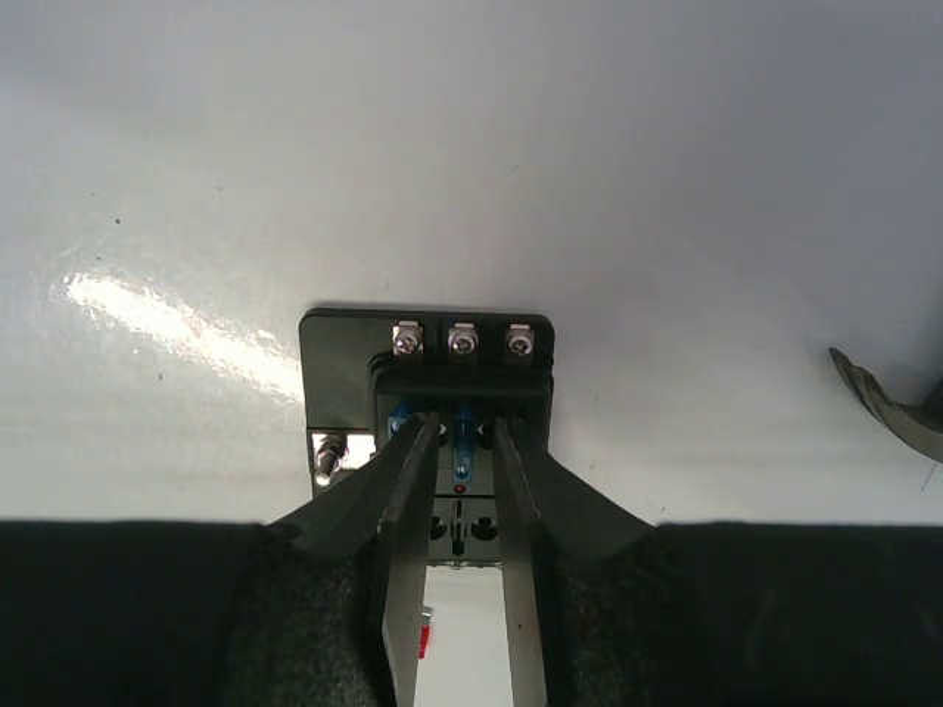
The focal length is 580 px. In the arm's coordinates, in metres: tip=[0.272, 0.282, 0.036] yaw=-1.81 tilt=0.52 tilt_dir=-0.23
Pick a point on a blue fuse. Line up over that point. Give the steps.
Blue fuse: pixel (463, 445)
Where the gripper would land: (454, 421)
Gap right in the image: about 0.002 m
Gap up in the image: about -0.006 m
Image right, in the arm's axes = (cos(yaw), sin(yaw)) = (cos(-1.81), sin(-1.81)) = (-0.237, -0.972)
Image up, in the arm's axes = (-sin(yaw), cos(yaw)) = (0.972, -0.237)
Move = gap right * image right + gap up * image up = 0.002 * (-0.237, -0.972) + (-0.006) * (0.972, -0.237) = (-0.006, -0.001) m
Goal = tip + move = (0.272, 0.282) + (-0.006, -0.001) = (0.266, 0.281) m
Length of the move = sqrt((-0.006)^2 + (-0.001)^2) = 0.006 m
Lined up before the move (within 0.02 m)? 0.006 < 0.02, so yes
